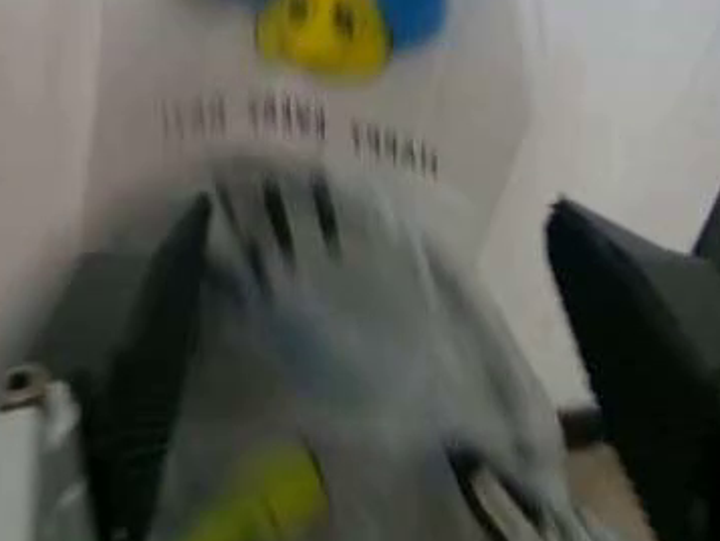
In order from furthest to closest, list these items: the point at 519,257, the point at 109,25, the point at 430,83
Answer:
the point at 519,257, the point at 430,83, the point at 109,25

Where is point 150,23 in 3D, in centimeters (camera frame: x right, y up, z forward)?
(-12.6, 11.1, 38.4)

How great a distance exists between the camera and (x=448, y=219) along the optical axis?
0.514 m

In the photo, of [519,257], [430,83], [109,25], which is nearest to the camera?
[109,25]

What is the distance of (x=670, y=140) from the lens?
0.665m

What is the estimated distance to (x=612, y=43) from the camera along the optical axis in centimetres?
57.6

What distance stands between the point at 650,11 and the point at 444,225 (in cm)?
24.2

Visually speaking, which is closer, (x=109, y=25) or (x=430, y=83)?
(x=109, y=25)

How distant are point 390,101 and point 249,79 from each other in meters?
0.105

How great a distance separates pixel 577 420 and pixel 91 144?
0.653 m

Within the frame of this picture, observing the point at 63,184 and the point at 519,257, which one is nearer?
the point at 63,184

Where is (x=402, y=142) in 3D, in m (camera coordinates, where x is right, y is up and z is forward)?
(0.032, 0.072, 0.494)

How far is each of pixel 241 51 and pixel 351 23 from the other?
8.1cm

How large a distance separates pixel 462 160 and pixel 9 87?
315 mm

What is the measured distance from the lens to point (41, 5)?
0.381 metres

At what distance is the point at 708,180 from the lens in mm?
721

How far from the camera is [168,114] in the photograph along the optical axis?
420 millimetres

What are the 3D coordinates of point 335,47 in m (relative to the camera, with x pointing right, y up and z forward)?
(-0.017, 0.119, 0.464)

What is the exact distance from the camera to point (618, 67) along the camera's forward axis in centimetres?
59.1

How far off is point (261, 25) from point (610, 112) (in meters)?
0.347

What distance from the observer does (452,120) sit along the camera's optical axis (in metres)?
0.487

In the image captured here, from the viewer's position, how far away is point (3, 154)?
411mm
